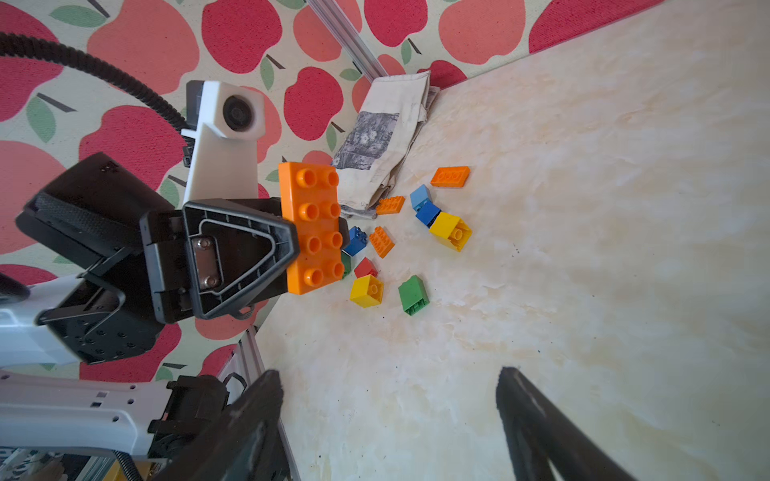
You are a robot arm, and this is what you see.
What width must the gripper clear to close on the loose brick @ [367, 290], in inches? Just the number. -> 2
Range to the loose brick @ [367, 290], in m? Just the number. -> 0.40
